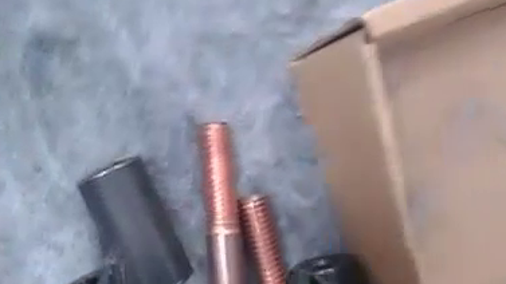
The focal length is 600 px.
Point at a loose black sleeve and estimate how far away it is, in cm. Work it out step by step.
Position in the image: (134, 227)
Edges: (99, 243), (170, 213)
Size in the image = √((170 - 99)² + (243 - 213)²) = 77 px
Real size ≈ 2.0 cm
Depth = focal length × real size / size in the image = 600 × 2.0 / 77 = 15.6 cm
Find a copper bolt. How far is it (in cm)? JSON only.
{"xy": [220, 268], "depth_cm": 16.3}
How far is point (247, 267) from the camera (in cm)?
16.9
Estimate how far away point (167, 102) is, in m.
0.168
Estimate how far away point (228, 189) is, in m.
0.165
